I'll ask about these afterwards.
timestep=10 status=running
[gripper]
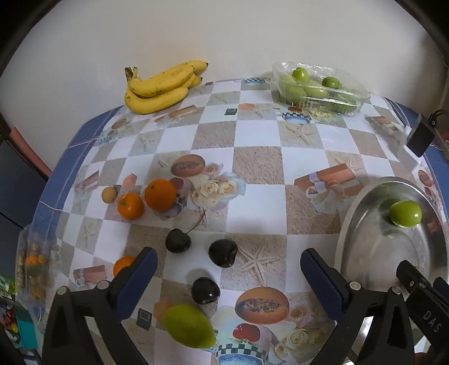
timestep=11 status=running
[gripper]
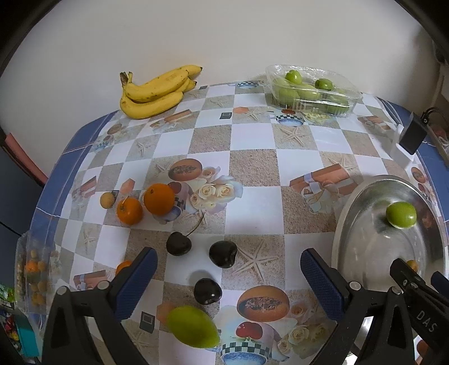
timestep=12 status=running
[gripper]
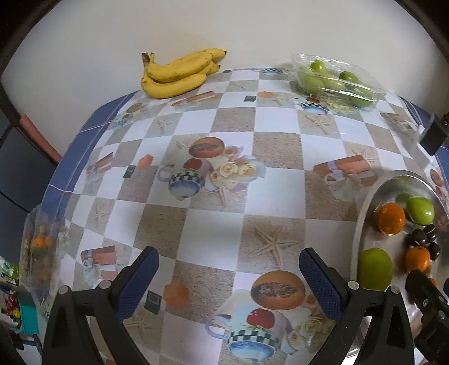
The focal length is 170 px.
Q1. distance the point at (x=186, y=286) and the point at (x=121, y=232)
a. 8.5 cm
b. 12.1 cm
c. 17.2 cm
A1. b.

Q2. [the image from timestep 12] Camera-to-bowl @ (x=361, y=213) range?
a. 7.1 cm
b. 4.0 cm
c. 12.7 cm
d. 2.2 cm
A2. c.

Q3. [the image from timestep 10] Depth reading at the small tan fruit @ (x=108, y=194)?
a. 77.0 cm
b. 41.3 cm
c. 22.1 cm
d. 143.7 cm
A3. c.

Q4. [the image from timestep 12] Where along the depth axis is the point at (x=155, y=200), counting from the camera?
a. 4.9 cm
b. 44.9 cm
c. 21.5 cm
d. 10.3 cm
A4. c.

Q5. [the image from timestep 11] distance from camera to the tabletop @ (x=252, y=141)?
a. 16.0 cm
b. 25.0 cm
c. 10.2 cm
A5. b.

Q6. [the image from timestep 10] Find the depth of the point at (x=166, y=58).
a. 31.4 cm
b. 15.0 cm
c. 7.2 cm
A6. a.

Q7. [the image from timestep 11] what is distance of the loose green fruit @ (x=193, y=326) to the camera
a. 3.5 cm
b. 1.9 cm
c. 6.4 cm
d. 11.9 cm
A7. d.

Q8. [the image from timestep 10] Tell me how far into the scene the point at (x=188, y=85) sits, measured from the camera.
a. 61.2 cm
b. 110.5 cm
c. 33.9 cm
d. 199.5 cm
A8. c.

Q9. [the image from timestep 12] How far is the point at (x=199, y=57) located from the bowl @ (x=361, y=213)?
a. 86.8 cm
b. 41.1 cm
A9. b.

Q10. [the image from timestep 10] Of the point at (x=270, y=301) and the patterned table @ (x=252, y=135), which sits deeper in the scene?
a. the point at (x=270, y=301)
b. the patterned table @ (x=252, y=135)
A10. b.

